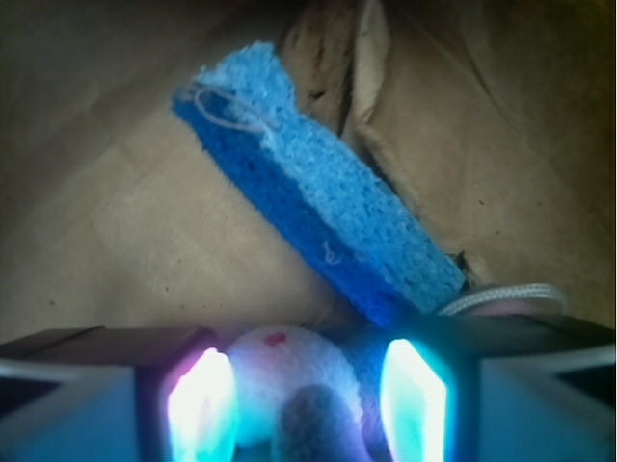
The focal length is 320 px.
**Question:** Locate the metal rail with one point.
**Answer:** Not in this picture

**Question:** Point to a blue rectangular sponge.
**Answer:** (x=329, y=217)

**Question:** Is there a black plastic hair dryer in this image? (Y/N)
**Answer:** N

